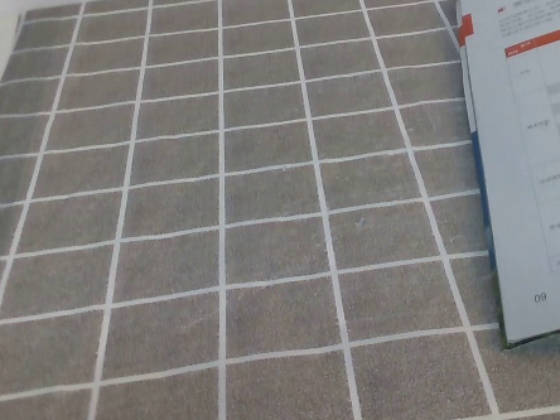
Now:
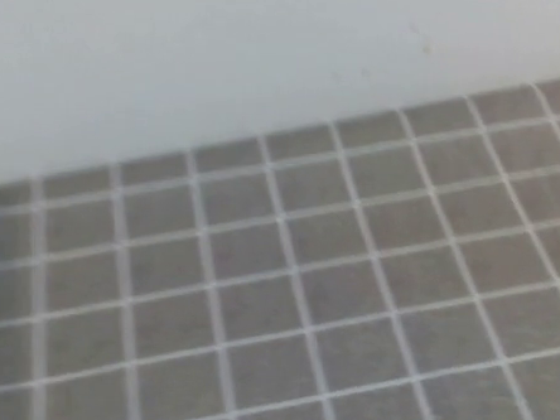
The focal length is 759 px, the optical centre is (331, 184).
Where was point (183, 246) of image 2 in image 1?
[207, 53]
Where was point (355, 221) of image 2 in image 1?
[367, 34]
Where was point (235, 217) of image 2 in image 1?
[256, 34]
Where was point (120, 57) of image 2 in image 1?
out of view
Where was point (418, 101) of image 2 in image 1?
out of view
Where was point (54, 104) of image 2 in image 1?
out of view
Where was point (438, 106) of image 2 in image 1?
out of view
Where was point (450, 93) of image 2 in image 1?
out of view
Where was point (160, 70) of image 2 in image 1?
out of view
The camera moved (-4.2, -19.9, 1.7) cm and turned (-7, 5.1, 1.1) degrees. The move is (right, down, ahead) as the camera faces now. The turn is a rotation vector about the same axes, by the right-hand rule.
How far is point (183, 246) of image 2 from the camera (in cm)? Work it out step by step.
In image 1: (207, 53)
Lens distortion: small
Without the rotation = (207, 53) rotated by (7, -5.1, -1.1) degrees = (128, -45)
Disparity in y = -45 - 246 = -291 px
Pixels from centre = -45 - 184 = -229 px
Depth = (focal length * move down - pixels from centre * move ahead) / disparity = (759 * (-19.9) - (-229) * 1.7) / (-291) = (-15104.1 - (-389.3)) / (-291) = -14714.8 / (-291) = 50.6 cm
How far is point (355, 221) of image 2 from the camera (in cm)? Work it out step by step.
In image 1: (367, 34)
Lens distortion: small
Without the rotation = (367, 34) rotated by (7, -5.1, -1.1) degrees = (295, -65)
Disparity in y = -65 - 221 = -286 px
Pixels from centre = -65 - 184 = -249 px
Depth = (focal length * move down - pixels from centre * move ahead) / disparity = (759 * (-19.9) - (-249) * 1.7) / (-286) = (-15104.1 - (-423.3)) / (-286) = -14680.8 / (-286) = 51.3 cm
